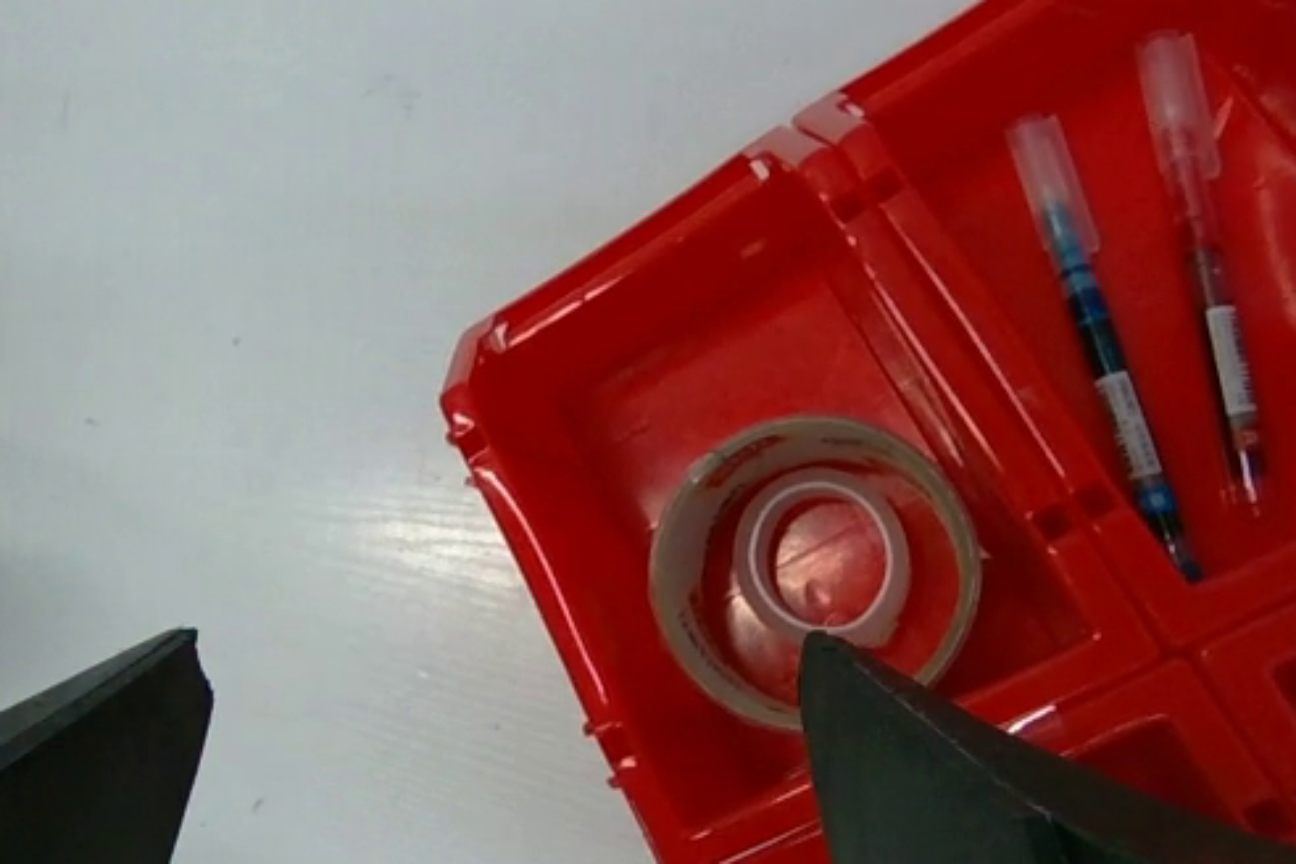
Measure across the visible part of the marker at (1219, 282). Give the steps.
Physical size ≈ 12.7 cm
Opposite edges: (1161, 34), (1264, 473)
Size in pixels = √((1264 − 1161)² + (473 − 34)²) = 451 px
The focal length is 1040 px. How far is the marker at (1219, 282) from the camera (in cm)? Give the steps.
Depth = focal length × physical size ÷ size in pixels = 1040 × 12.7 ÷ 451 = 29.3 cm
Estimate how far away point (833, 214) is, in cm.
24.8
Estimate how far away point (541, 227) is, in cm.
36.4
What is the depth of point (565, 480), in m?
0.31
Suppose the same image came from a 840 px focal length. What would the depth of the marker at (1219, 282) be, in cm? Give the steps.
Depth = focal length × physical size ÷ size in pixels = 840 × 12.7 ÷ 451 = 23.7 cm
